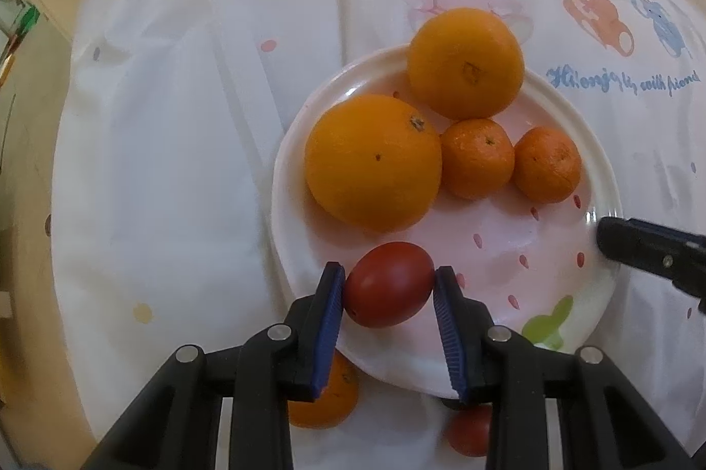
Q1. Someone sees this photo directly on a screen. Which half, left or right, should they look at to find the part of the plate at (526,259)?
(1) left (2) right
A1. (2)

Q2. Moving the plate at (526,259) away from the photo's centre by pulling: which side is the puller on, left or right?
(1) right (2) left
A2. (1)

